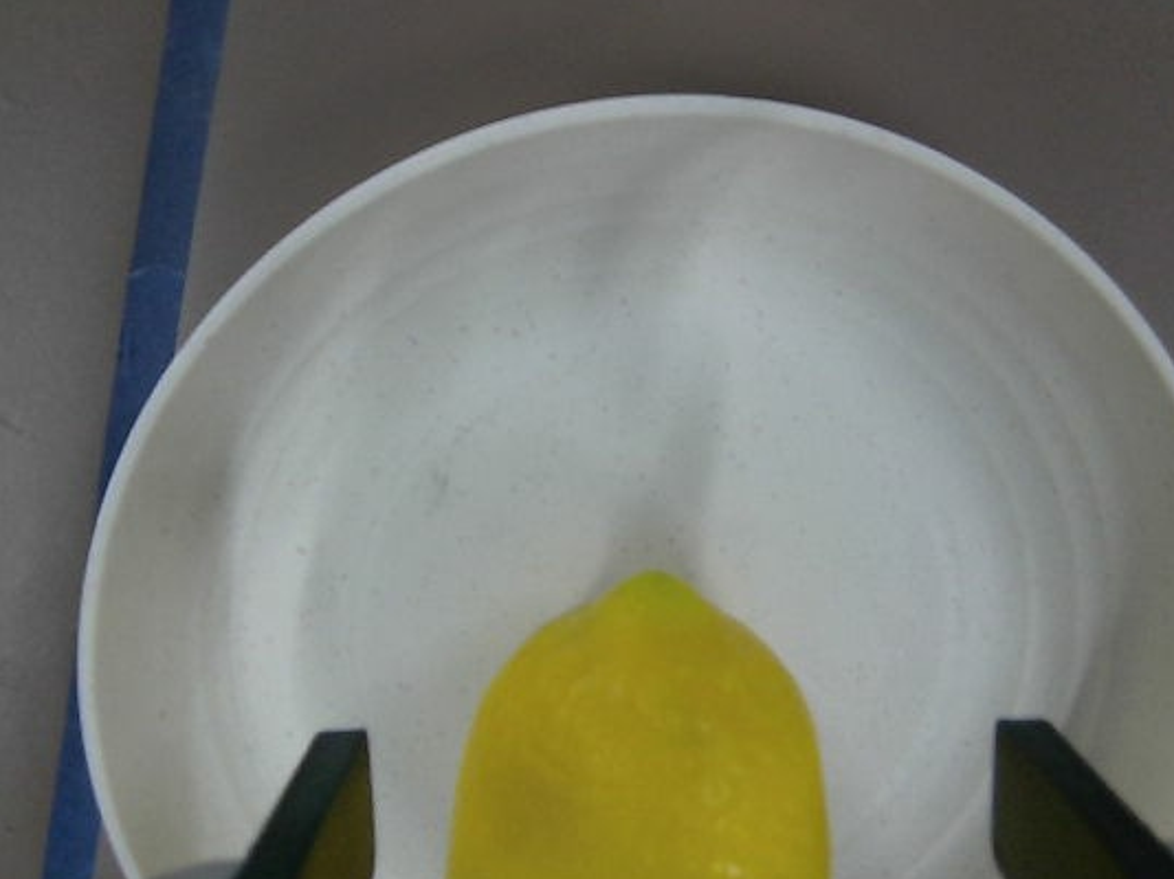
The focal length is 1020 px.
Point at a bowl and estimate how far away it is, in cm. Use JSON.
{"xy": [739, 346], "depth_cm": 18.8}
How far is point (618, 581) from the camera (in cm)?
19.5
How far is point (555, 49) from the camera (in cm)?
18.3
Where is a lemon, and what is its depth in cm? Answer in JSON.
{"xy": [643, 774], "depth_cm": 14.4}
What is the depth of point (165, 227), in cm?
18.6
